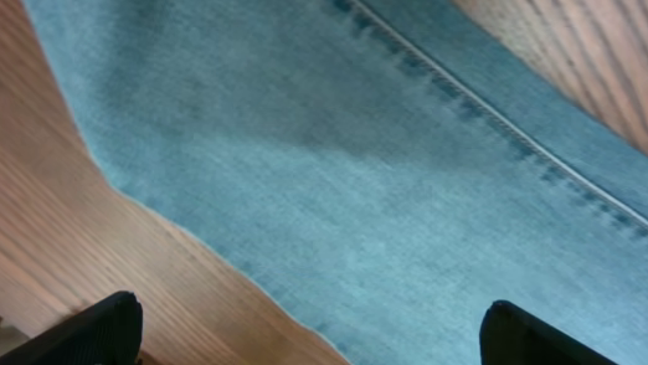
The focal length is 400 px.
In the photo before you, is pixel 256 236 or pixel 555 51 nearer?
pixel 555 51

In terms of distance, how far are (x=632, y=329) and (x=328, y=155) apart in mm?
185

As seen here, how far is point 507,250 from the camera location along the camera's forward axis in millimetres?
202

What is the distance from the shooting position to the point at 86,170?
21.6 cm

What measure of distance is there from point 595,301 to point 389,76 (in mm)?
159

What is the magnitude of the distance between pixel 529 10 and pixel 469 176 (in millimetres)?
72

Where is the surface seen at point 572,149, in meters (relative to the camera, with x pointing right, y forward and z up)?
(0.105, 0.172, 0.014)

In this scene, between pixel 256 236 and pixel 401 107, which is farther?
pixel 256 236

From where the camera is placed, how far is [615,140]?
0.167 meters

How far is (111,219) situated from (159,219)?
31 mm

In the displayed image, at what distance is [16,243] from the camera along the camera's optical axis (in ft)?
0.835

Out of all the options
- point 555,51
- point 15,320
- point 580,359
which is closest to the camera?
point 580,359

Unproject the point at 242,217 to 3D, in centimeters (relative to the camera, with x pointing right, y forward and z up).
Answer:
(-4.4, 21.6, -1.9)

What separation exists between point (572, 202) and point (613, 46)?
69mm

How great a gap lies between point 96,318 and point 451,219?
161 millimetres

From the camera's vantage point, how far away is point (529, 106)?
165 mm

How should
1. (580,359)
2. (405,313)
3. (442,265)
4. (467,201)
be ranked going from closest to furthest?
1. (580,359)
2. (467,201)
3. (442,265)
4. (405,313)

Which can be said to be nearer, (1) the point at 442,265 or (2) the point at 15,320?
(1) the point at 442,265

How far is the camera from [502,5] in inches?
5.86

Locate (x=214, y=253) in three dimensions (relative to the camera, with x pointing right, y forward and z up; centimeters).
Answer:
(-6.4, 23.3, -4.1)

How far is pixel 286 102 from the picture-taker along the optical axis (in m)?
0.180

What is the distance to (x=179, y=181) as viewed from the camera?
0.691 ft

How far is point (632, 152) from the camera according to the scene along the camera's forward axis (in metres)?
0.169
